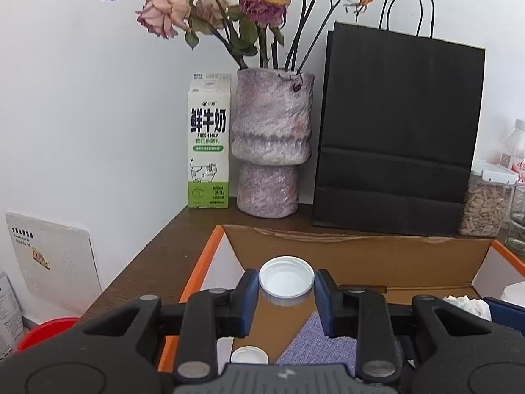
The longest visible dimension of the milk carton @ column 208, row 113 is 9.2 inches.
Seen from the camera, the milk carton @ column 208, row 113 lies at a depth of 19.4 inches.
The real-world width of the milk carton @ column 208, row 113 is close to 2.7 inches.
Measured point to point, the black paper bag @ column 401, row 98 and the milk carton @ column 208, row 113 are 12.1 inches apart.
